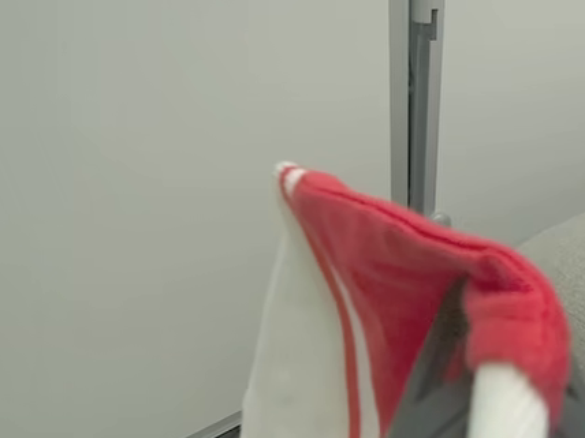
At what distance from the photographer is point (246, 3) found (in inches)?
25.23

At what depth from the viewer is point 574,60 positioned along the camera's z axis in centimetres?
86.4

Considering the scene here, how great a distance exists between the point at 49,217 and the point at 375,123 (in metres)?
0.326

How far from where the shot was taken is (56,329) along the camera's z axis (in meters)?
0.670

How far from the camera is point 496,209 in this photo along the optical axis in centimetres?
91.7

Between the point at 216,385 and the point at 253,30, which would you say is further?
the point at 216,385

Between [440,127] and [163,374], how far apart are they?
16.23 inches

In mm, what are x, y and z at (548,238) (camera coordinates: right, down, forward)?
(238, 17, 600)

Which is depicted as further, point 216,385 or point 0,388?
point 216,385

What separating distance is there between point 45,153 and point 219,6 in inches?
7.31

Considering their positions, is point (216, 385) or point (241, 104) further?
point (216, 385)

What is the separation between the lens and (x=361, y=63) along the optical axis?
2.362 ft

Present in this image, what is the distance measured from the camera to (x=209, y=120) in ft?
2.183

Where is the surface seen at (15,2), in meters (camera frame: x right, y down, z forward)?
(-0.189, -0.155, 0.561)

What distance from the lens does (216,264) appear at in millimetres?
726

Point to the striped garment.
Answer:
(375, 284)

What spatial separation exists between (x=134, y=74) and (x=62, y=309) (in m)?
0.216

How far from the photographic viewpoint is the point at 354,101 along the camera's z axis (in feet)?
2.407
